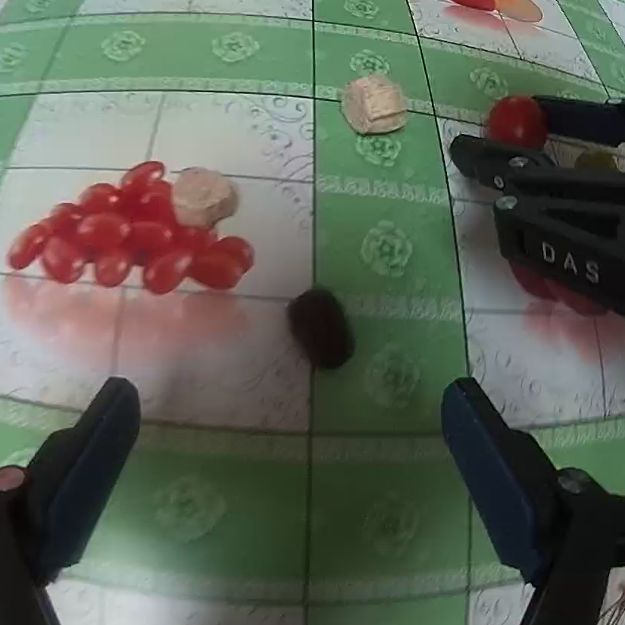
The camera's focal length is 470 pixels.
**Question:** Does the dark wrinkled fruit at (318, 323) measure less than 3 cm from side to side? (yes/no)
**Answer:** Yes.

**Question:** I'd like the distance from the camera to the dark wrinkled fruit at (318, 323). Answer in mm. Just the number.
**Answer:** 151

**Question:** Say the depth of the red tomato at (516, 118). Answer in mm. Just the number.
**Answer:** 180

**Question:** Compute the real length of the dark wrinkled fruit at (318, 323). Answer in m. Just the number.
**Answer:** 0.027

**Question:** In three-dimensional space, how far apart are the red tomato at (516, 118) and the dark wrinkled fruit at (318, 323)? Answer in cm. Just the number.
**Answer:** 12.6

